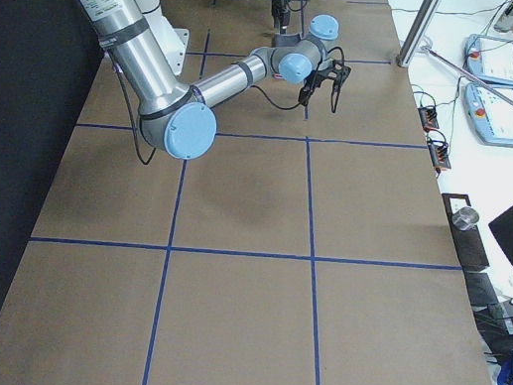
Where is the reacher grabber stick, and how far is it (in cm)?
(426, 45), 165.5 cm
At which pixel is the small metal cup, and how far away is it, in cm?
(466, 218), 108.4 cm
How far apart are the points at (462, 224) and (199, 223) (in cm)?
77.0
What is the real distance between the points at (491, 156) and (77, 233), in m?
1.417
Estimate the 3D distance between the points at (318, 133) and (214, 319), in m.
0.671
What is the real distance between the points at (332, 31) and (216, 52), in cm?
64.1
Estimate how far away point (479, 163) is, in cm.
130.7
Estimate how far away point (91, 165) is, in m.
1.180
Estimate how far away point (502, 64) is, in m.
1.844
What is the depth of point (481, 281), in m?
1.040
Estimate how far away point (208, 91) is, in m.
0.915
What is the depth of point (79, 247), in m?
1.025
